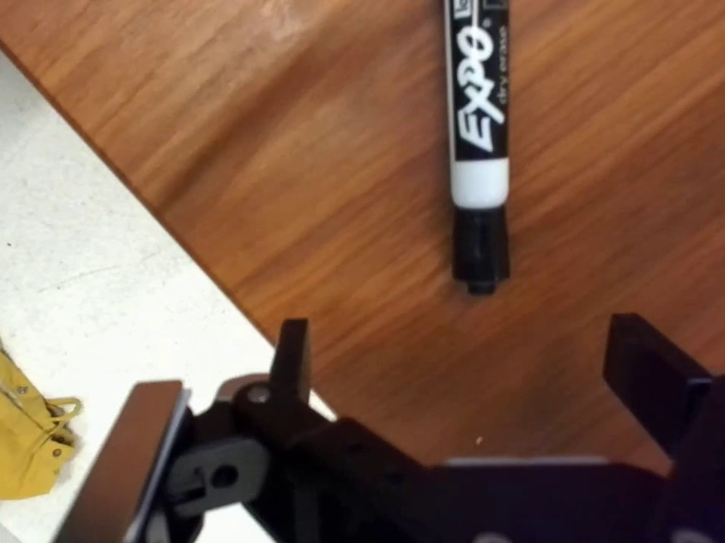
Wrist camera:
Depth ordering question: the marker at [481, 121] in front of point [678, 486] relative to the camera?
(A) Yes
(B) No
B
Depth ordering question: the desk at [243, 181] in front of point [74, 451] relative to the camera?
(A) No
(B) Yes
B
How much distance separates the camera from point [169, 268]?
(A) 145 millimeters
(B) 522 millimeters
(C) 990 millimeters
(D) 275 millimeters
C
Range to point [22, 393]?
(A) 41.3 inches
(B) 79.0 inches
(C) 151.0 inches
A
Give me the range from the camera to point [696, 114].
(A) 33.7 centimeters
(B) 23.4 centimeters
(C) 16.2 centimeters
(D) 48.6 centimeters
C
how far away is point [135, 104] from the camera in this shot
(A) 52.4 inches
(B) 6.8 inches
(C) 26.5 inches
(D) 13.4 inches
B
